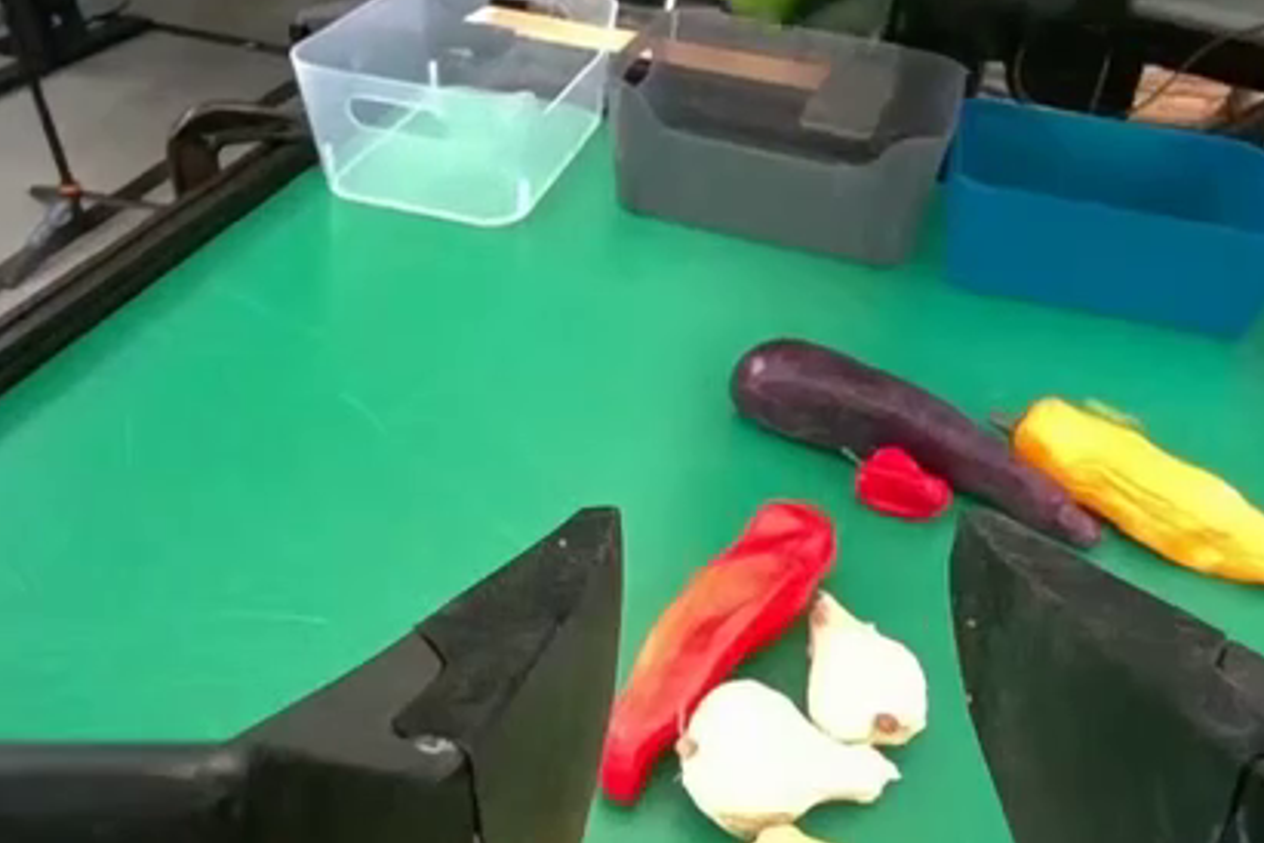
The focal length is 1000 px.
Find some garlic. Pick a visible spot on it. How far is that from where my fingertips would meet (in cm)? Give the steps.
Where the fingertips would meet: at (784, 566), depth ≈ 11.0 cm
Garlic: at (773, 749), depth ≈ 28.6 cm
Forward = object depth - fingertip depth = 28.6 - 11.0 = 17.6 cm
Right of the fingertips ≈ 1.3 cm
Down from the fingertips ≈ 8.4 cm
Distance = √(forward² + right² + down²) = √(17.6² + 1.3² + 8.4²) = 19.5 cm
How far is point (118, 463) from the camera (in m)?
0.400
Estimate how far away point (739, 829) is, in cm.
28.3
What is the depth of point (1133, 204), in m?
0.614
